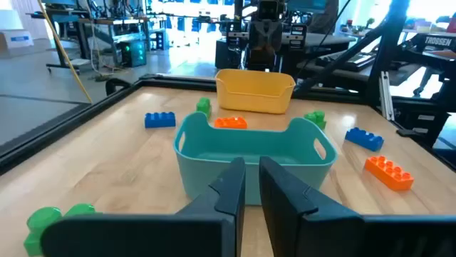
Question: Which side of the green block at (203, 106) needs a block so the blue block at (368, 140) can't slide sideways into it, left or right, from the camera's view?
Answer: right

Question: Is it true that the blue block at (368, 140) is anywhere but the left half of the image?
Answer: yes

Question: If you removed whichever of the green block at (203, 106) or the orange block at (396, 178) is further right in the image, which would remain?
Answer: the green block

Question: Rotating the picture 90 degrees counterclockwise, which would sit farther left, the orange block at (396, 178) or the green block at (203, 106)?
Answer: the green block

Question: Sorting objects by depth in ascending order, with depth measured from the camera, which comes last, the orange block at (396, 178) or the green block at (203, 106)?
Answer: the green block

